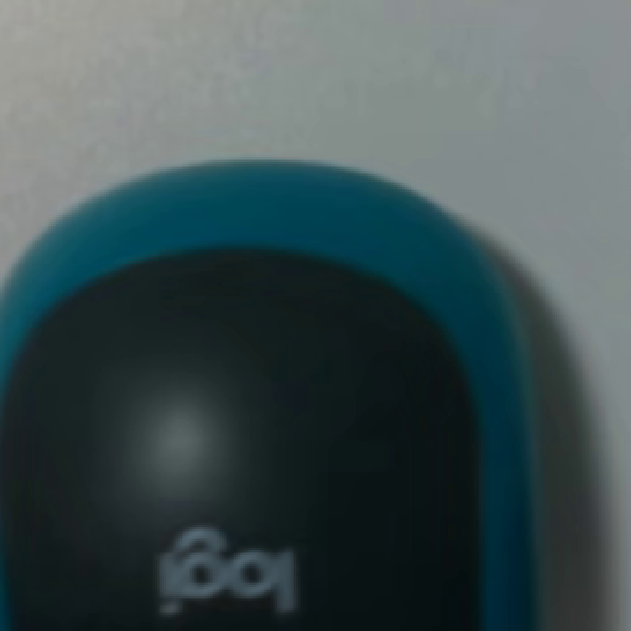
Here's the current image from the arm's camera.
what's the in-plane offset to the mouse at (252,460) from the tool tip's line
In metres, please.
0.014 to the left, 0.029 up
